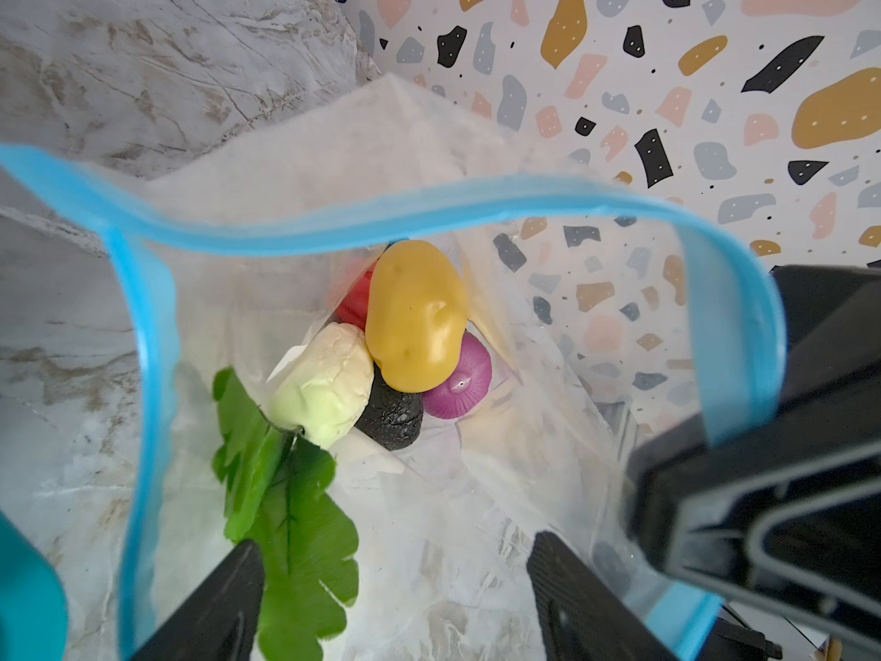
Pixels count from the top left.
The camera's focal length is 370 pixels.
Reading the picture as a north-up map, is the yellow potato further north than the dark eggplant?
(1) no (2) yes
2
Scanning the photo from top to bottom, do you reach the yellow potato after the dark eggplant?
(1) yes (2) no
2
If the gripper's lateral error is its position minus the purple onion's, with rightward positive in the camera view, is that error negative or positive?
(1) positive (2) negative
2
